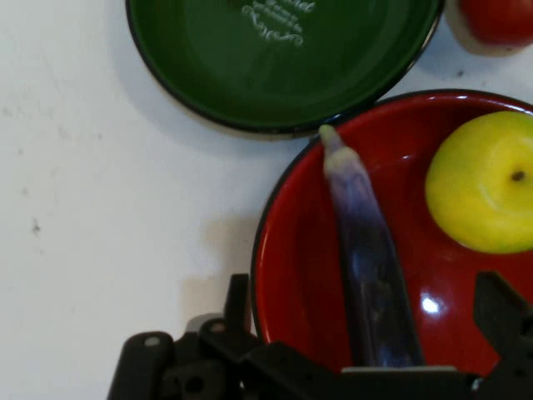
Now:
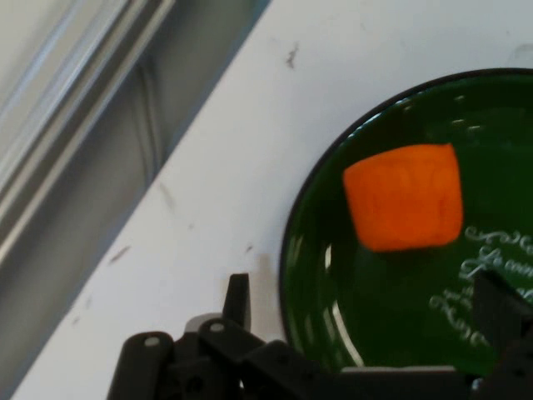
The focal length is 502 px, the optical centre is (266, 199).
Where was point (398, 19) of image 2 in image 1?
out of view
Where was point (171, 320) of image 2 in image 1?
[35, 25]
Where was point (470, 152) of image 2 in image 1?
out of view
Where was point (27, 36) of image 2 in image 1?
out of view
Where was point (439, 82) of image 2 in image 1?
out of view
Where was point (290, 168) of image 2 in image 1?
out of view
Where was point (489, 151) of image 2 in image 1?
out of view
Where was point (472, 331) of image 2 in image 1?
[266, 32]
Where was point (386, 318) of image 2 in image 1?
[207, 23]
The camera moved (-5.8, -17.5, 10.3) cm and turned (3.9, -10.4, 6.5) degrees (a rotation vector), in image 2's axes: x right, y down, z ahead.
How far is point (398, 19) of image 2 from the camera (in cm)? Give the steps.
In image 1: out of view, so can't triangulate
Estimated depth ≈ 33.7 cm
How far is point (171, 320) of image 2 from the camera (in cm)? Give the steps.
In image 1: (35, 25)
Lens distortion: small
Corrected for the turn = (35, 25) rotated by (-3.9, 10.4, -6.5) degrees = (127, 92)
Disparity in y = 92 - 320 = -228 px
Pixels from centre = 92 - 199 = -107 px
Depth = (focal length × move down - pixels from centre × move ahead) / disparity = (502 × (-17.5) - (-107) × 10.3) / (-228) = (-8785 - (-1102.1)) / (-228) = -7682.9 / (-228) = 33.7 cm
